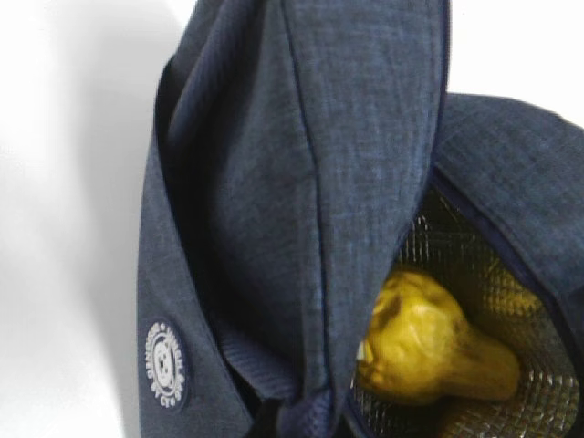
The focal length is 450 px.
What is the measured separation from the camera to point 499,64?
0.412 meters

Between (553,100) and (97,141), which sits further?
(553,100)

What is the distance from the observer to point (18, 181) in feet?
0.814

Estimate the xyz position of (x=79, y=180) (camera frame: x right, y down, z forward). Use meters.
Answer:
(-0.122, -0.014, 0.260)

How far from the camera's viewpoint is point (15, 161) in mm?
249

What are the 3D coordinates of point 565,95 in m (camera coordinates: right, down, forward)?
(0.266, -0.106, 0.441)

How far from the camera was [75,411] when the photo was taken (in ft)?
0.796

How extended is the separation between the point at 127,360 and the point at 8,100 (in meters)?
0.160

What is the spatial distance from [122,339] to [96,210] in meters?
0.075

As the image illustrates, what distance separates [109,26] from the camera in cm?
28.1

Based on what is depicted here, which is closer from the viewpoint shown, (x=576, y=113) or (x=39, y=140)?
(x=39, y=140)

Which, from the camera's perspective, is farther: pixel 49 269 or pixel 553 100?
pixel 553 100

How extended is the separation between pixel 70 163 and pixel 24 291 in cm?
7.4

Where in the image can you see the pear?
[429,341]

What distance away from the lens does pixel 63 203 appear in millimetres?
255

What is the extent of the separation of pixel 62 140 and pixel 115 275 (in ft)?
0.273

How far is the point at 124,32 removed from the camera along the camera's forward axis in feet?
0.930

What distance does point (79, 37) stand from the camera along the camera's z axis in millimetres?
273
